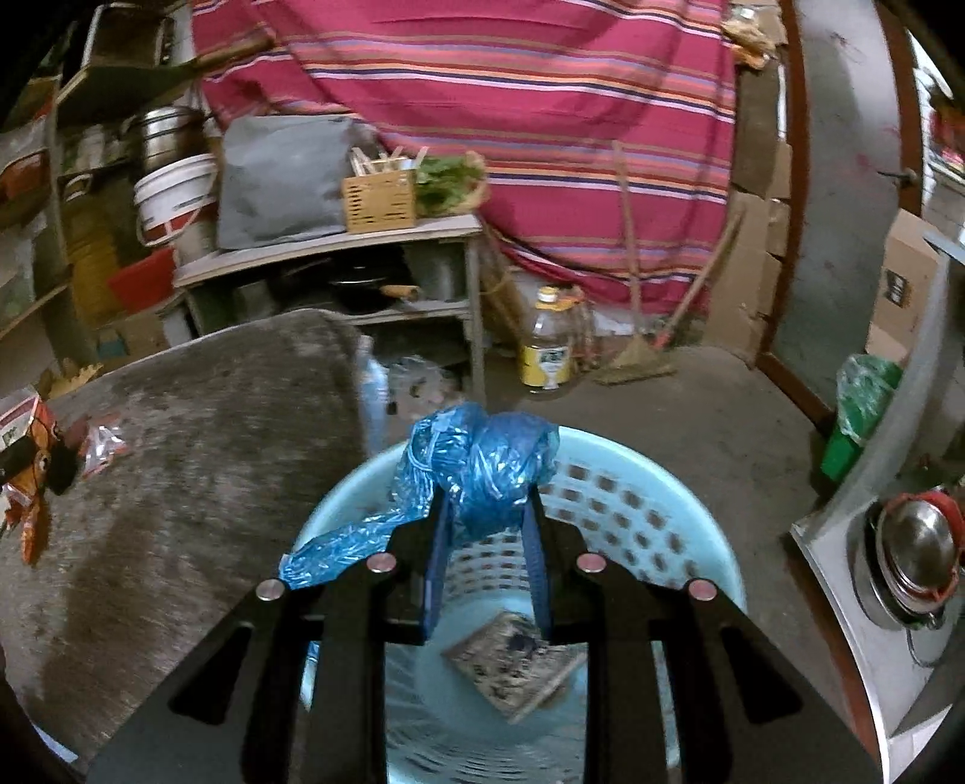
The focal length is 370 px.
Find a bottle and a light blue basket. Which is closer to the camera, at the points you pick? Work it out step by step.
Bottle: at (546, 350), depth ~ 105.8 cm
Light blue basket: at (694, 525), depth ~ 19.8 cm
Depths: 19.8 < 105.8
Answer: light blue basket
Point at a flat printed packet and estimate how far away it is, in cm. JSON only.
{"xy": [513, 664], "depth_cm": 28.4}
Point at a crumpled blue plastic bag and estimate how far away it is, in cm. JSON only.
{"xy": [477, 465], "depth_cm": 11.4}
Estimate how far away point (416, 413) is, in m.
1.054
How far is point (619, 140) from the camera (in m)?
0.959
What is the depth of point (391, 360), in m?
1.018
